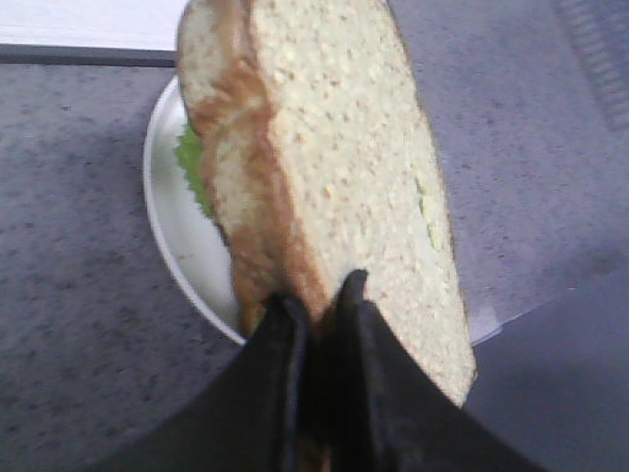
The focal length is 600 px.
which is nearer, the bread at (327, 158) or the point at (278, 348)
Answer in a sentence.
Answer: Looking at the bread at (327, 158) and the point at (278, 348), what sits nearer the lens is the point at (278, 348).
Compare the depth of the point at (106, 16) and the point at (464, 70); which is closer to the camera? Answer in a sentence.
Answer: Between the point at (106, 16) and the point at (464, 70), the one more in the foreground is the point at (106, 16).
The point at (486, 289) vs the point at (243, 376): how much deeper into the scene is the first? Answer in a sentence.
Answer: Depth-wise, the point at (486, 289) exceeds the point at (243, 376) by 0.311 m.
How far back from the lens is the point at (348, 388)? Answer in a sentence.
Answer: The distance between the lens and the point at (348, 388) is 0.096 m.
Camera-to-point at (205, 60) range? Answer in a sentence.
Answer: In this image, the depth of the point at (205, 60) is roughly 0.109 m.
